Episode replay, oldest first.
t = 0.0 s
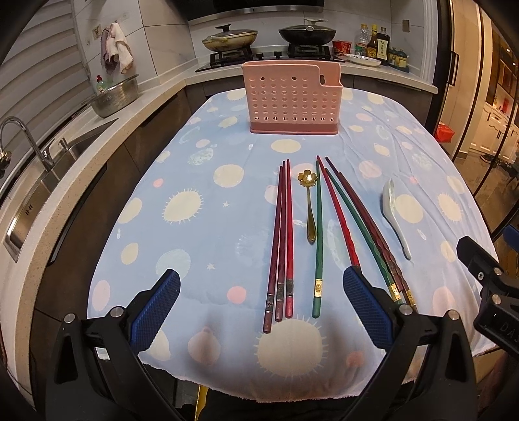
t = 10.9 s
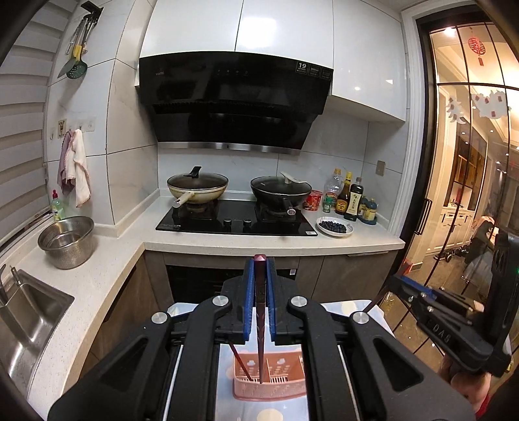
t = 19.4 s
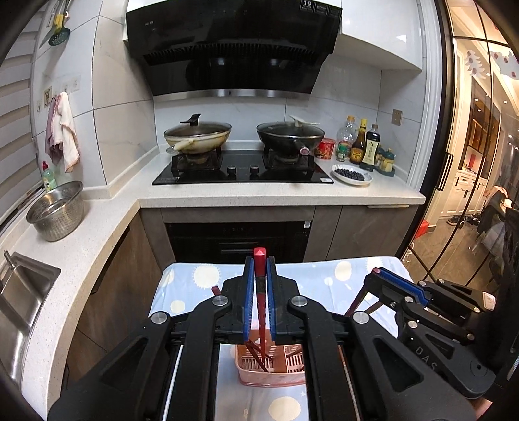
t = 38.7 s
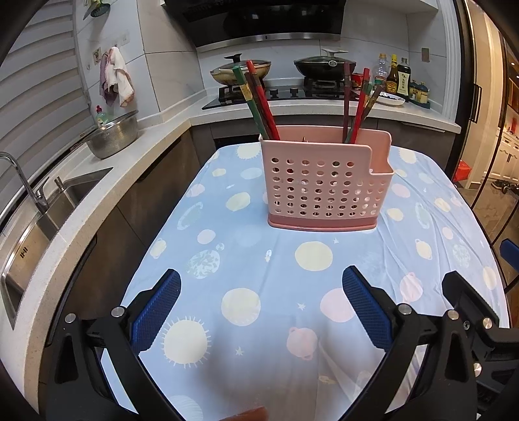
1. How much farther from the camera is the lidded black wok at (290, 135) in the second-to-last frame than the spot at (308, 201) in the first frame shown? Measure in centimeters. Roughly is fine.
51
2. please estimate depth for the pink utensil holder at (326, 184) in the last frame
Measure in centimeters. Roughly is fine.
25
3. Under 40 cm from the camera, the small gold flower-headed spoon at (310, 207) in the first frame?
Yes.
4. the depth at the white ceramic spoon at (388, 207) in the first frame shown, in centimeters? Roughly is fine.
23
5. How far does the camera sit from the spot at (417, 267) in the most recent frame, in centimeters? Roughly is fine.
22
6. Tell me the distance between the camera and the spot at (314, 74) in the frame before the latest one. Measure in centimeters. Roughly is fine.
82
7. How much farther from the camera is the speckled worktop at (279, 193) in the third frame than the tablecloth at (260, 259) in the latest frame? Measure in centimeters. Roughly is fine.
43
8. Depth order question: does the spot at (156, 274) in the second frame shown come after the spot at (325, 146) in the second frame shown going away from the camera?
No.
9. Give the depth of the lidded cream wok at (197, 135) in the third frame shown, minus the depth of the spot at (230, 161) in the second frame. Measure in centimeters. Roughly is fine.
-47
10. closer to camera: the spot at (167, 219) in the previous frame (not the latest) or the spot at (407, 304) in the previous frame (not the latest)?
spot at (407, 304) in the previous frame (not the latest)
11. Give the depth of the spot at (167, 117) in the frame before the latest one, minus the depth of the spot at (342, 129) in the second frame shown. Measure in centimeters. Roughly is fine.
-21
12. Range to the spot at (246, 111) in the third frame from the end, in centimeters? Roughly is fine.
95
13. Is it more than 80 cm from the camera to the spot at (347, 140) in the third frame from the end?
Yes.
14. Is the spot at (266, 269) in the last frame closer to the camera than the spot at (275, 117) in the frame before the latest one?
Yes.
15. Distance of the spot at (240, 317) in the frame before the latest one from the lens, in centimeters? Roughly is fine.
7
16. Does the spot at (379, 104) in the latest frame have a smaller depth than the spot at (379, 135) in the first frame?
No.
